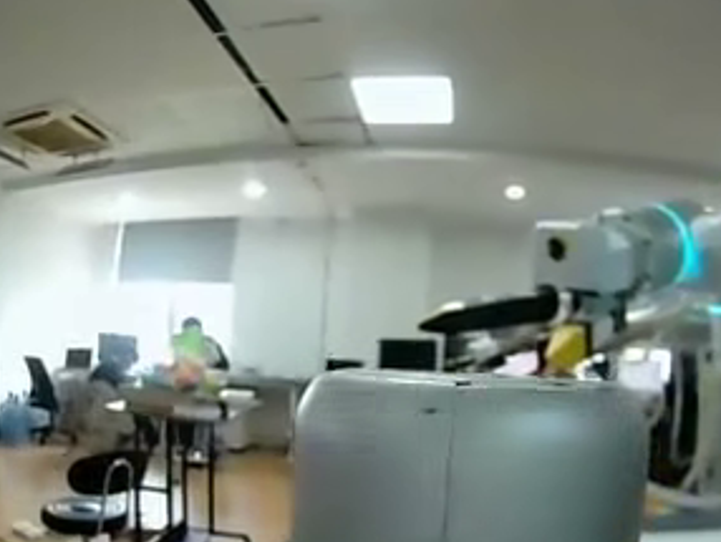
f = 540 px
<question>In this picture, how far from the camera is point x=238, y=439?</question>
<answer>15 ft</answer>
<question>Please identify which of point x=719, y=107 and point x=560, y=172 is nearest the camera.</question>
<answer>point x=719, y=107</answer>
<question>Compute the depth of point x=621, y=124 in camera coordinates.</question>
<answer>11 ft</answer>
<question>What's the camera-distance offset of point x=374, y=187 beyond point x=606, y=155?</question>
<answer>3 ft</answer>
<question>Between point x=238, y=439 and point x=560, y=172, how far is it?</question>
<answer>12 ft</answer>
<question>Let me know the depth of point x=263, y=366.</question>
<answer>15 ft</answer>
